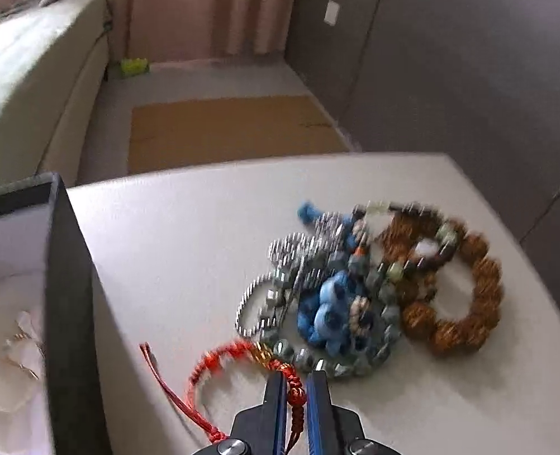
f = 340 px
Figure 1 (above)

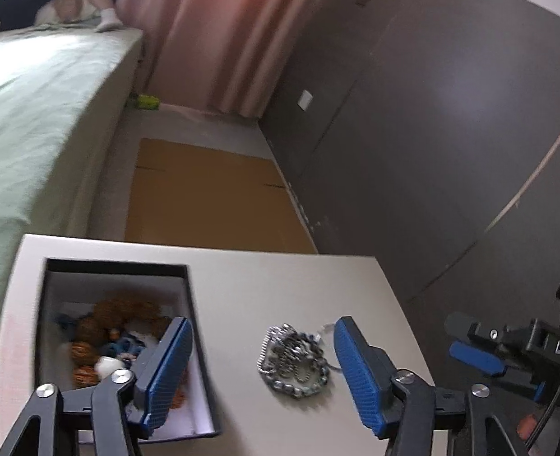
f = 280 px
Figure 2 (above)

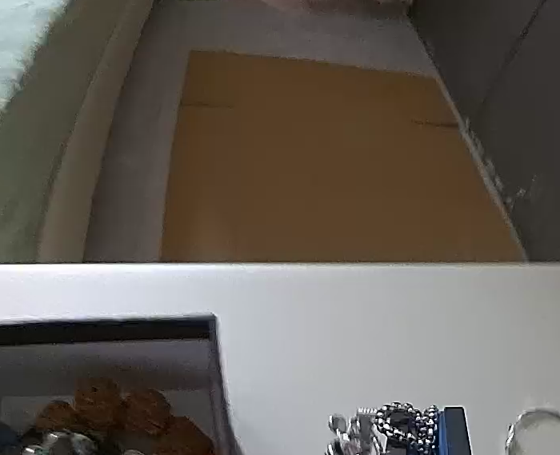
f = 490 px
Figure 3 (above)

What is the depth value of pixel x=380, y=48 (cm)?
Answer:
It's about 139.3 cm away.
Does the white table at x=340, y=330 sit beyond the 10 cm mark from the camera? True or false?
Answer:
true
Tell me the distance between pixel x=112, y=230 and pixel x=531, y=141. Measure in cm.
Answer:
Roughly 82.7 cm in a straight line.
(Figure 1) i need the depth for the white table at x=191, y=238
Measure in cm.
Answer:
About 18.4 cm.
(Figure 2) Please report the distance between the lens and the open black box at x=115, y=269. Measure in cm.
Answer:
Around 16.1 cm.
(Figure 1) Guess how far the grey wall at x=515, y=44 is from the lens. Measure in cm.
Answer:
48.0 cm or so.
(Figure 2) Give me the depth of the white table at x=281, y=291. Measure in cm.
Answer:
It's roughly 28.1 cm from the lens.
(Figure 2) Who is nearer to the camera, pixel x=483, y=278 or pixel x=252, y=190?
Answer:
Pixel x=483, y=278 is nearer.
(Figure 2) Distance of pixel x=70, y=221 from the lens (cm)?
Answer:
Roughly 39.7 cm.
